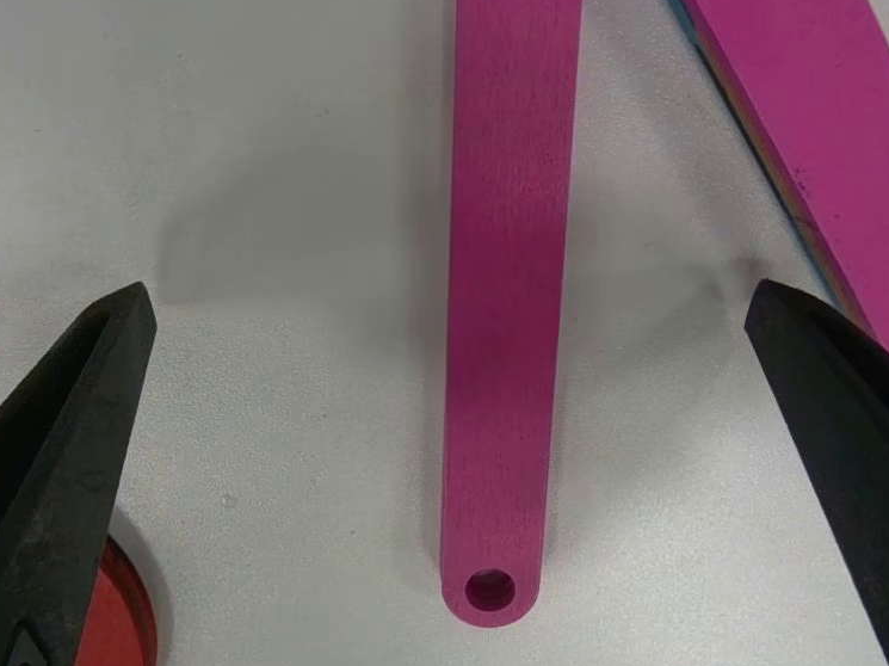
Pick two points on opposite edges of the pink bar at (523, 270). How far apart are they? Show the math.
Physical size ≈ 1.8 cm
Opposite edges: (449, 269), (563, 272)
Size in the image = √((563 − 449)² + (272 − 269)²) = 114 px
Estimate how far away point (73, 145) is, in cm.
12.4
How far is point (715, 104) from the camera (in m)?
0.12
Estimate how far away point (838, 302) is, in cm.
12.9
